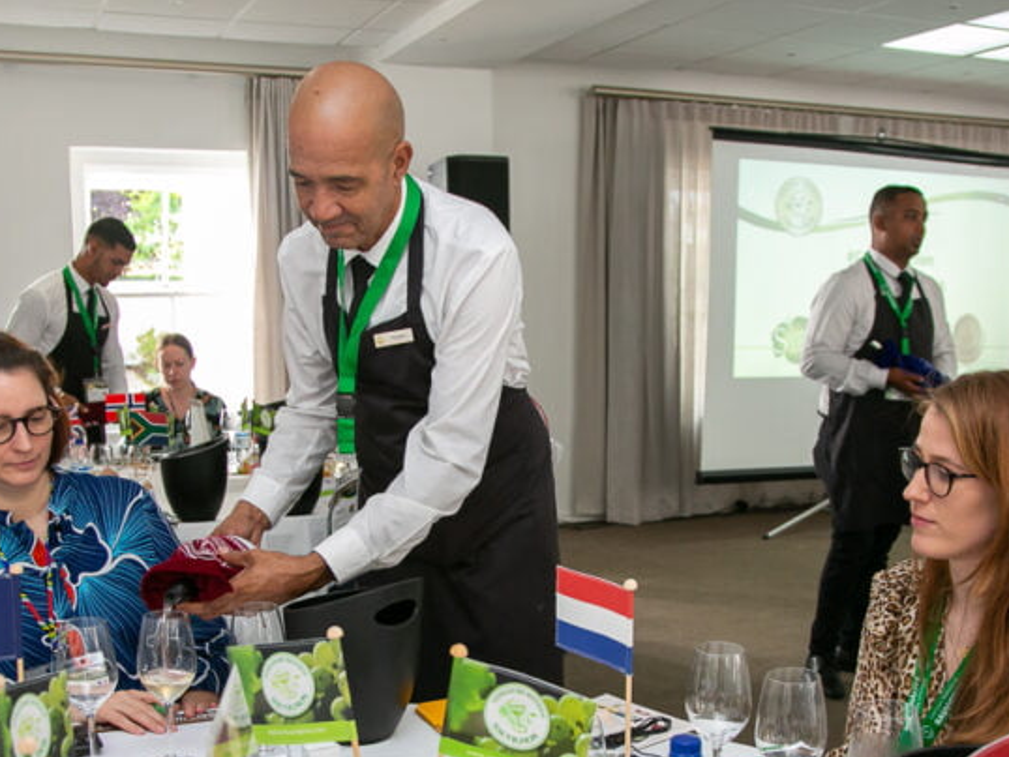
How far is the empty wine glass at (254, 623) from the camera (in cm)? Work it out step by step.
Opposite edges: (228, 630), (283, 623)
Physical size ≈ 7.2 cm
Apparent size = √((283 - 228)² + (630 - 623)²) = 55 px
Focal length ≈ 1190 px
Depth = focal length · physical size / apparent size = 1190 · 7.2 / 55 = 155.8 cm
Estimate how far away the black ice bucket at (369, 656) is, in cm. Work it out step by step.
Opposite edges: (361, 581), (361, 744)
Physical size ≈ 22.1 cm
Apparent size = 744 - 581 = 163 px
Depth = focal length · physical size / apparent size = 1190 · 22.1 / 163 = 161.3 cm
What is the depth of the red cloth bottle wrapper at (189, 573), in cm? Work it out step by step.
Opposite edges: (141, 598), (252, 545)
Physical size ≈ 18.4 cm
Apparent size = √((252 - 141)² + (598 - 545)²) = 123 px
Depth = focal length · physical size / apparent size = 1190 · 18.4 / 123 = 178.0 cm
